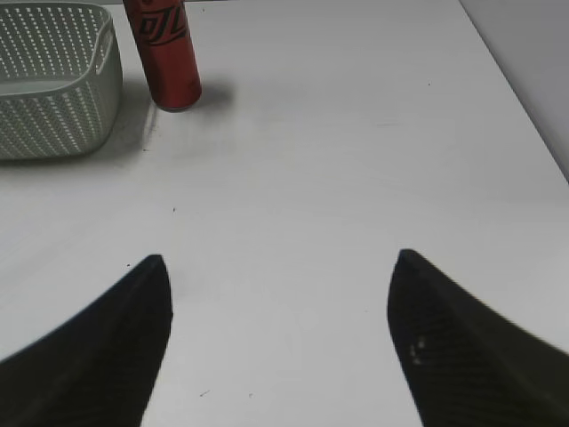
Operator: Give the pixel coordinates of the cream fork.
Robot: Not visible.
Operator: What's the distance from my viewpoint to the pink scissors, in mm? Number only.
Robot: Not in the image.
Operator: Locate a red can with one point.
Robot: x=164, y=52
